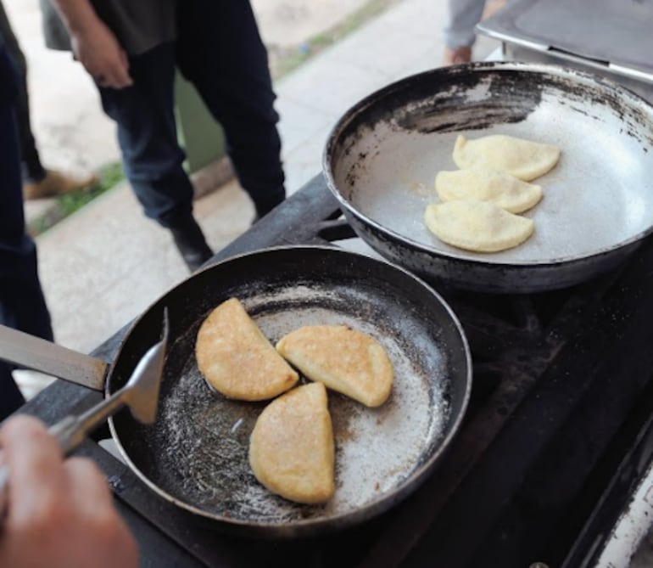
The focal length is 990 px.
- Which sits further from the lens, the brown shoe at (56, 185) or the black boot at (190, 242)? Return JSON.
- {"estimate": "brown shoe"}
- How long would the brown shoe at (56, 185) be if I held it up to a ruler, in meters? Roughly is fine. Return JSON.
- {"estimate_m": 0.30}
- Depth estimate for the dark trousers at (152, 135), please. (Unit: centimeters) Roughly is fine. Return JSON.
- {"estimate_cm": 287}
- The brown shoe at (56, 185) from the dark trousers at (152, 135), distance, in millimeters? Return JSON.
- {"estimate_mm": 1304}
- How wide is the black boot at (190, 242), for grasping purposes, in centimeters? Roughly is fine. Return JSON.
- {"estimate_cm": 9}
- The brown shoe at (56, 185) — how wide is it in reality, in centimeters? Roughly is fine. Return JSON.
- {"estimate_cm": 10}
